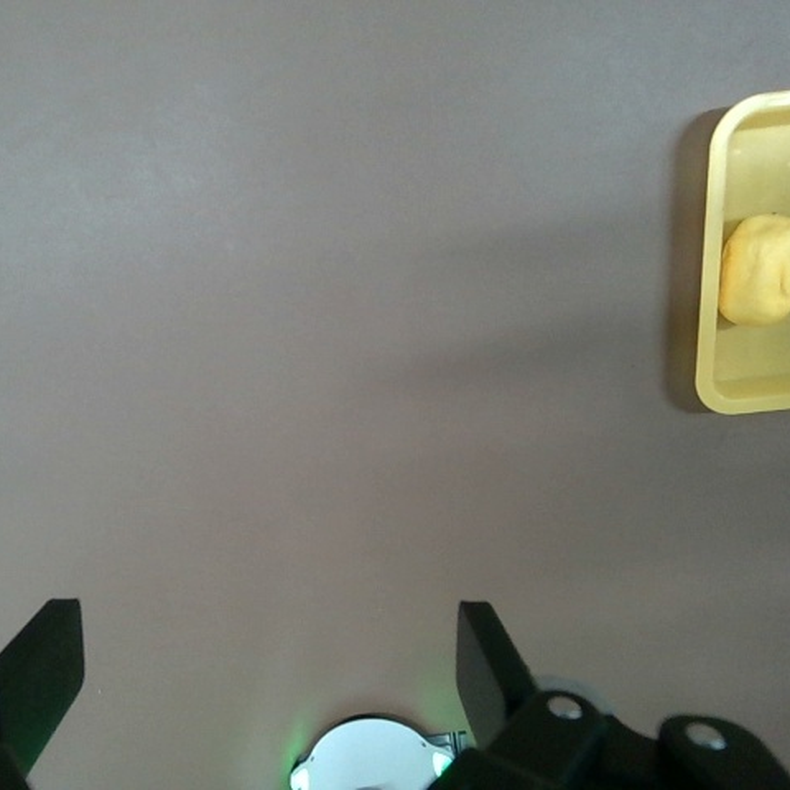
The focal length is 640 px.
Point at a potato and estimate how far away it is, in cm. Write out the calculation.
Position in the image: (764, 272)
Edges: (761, 325), (770, 214)
Span in pixels = √((770 − 761)² + (325 − 214)²) = 111 px
Actual span ≈ 9.1 cm
Depth = focal length × actual span / span in pixels = 640 × 9.1 / 111 = 52.5 cm
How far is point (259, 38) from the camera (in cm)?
51.3
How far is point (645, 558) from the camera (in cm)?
63.5
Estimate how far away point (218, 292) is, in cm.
57.6
